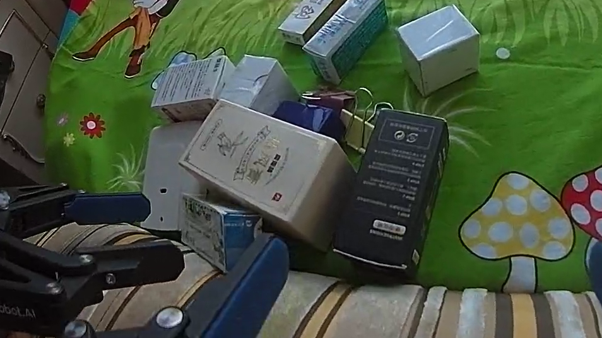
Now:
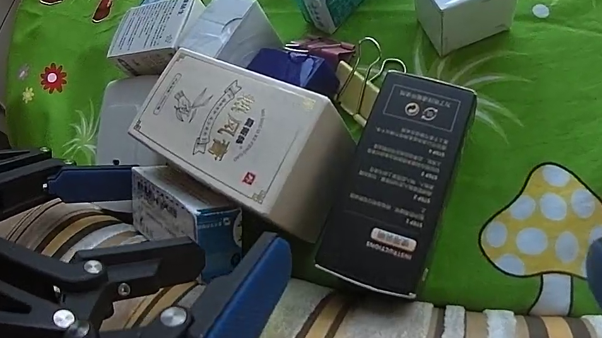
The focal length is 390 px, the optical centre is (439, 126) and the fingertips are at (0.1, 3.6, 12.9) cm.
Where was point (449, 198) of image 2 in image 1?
[433, 203]
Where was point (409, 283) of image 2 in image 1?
[401, 258]
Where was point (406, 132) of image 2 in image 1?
[395, 151]
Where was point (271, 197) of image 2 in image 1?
[293, 210]
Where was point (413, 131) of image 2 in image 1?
[400, 150]
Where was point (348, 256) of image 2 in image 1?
[355, 243]
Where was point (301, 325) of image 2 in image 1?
[306, 312]
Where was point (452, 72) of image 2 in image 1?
[433, 108]
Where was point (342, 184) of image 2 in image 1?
[348, 199]
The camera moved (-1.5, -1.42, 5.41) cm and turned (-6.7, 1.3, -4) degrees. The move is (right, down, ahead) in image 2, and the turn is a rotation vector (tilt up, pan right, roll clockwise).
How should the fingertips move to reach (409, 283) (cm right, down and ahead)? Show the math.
Match in image 1: (401, 258)
Lens distortion: small
Corrected for the turn = (401, 258) rotated by (6.7, -1.3, 4) degrees = (386, 206)
Disparity in y = 206 - 283 = -77 px
Pixels from centre = 206 - 126 = 80 px
Depth = (focal length × move down - pixels from centre × move ahead) / disparity = (390 × (-1.42) - 80 × 5.41) / (-77) = (-553.8 - 432.8) / (-77) = -986.6 / (-77) = 12.8 cm
Right of the camera ≈ -1.1 cm
Down from the camera ≈ 5.5 cm
Offset = (right, down, depth) - fingertips = (-1.1, 5.5, 12.8) - (0.1, 3.6, 12.9) = (-1.2, 1.9, -0.1) cm
Between the fingers? maybe
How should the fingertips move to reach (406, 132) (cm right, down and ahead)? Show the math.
Match in image 1: (395, 151)
Lens distortion: small
Corrected for the turn = (395, 151) rotated by (6.7, -1.3, 4) degrees = (386, 102)
Disparity in y = 102 - 132 = -30 px
Pixels from centre = 102 - 126 = -24 px
Depth = (focal length × move down - pixels from centre × move ahead) / disparity = (390 × (-1.42) - (-24) × 5.41) / (-30) = (-553.8 - (-129.84)) / (-30) = -423.96 / (-30) = 14.1 cm
Right of the camera = (x - centre x) × depth / focal length = (406 - 439) × 14.1 / 390 = -1.2 cm
Down from the camera = (y - centre y) × depth / focal length = (132 - 126) × 14.1 / 390 = 0.2 cm
Offset = (right, down, depth) - fingertips = (-1.2, 0.2, 14.1) - (0.1, 3.6, 12.9) = (-1.3, -3.4, 1.2) cm
Between the fingers? no
